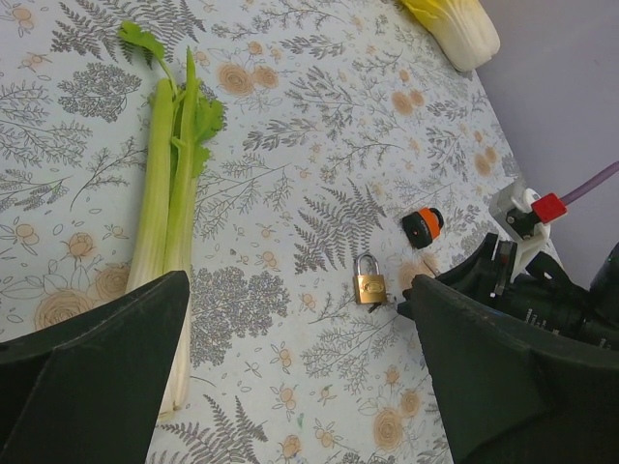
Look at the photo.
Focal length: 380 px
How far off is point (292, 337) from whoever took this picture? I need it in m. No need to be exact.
0.37 m.

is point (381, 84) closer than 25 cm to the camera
No.

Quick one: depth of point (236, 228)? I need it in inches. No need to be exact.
15 in.

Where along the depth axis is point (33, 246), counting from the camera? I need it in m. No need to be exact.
0.28 m.

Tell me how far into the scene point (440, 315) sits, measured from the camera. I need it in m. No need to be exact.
0.12 m.

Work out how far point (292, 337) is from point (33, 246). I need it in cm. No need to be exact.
23 cm.

